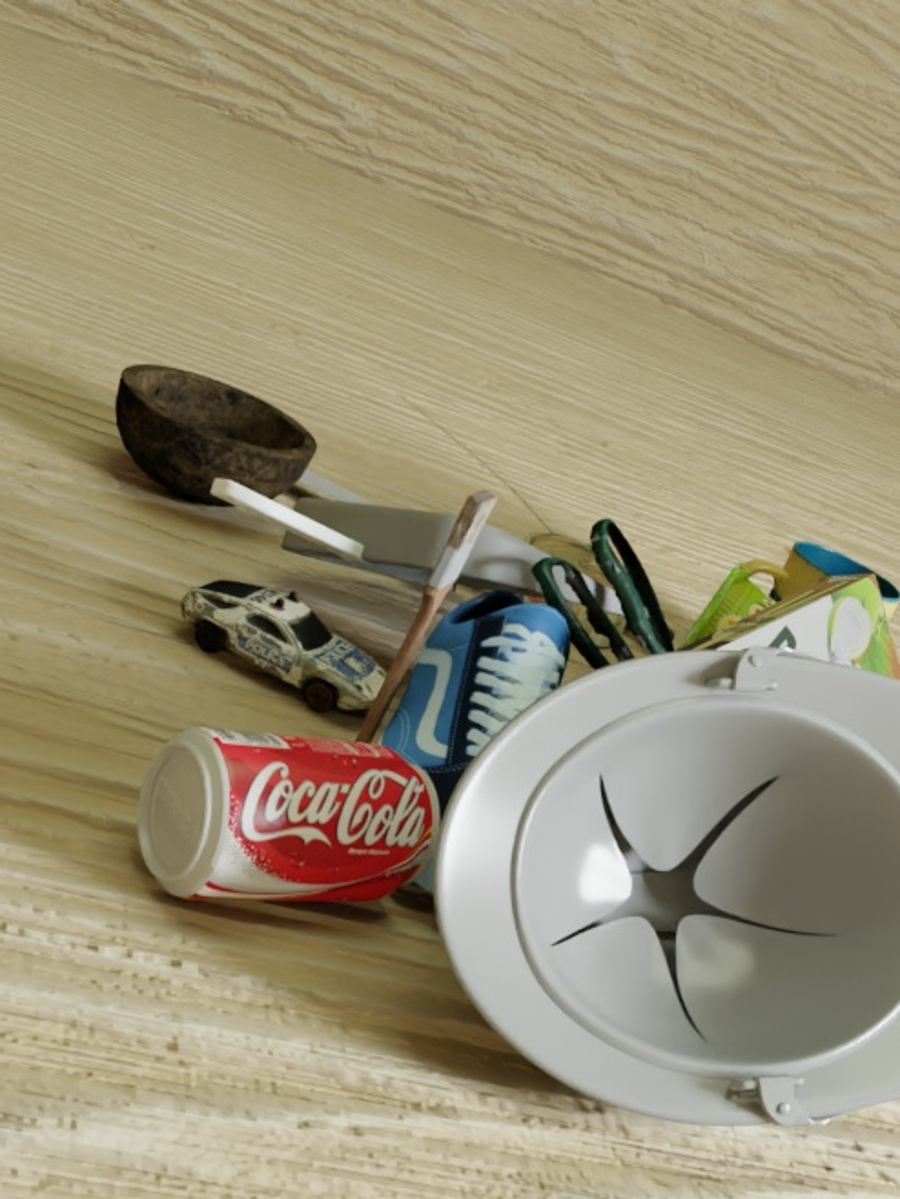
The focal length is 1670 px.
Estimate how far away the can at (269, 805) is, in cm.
65.3
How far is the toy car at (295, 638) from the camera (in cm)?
84.1
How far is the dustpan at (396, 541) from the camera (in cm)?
92.1
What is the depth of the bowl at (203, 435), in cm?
101.8
